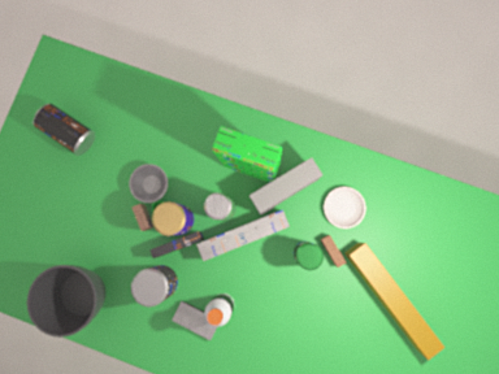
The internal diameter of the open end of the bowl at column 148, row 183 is 3 in.
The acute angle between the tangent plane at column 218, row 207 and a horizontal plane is 0°.
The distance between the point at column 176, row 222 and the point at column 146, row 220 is 5 in.
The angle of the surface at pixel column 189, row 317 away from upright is 90°.
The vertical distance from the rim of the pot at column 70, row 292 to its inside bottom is 4 in.
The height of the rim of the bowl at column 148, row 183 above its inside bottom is 1 in.
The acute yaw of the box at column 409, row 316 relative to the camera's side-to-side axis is 54°.
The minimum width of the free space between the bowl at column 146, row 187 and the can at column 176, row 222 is 1 in.
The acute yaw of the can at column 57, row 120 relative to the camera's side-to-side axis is 34°.
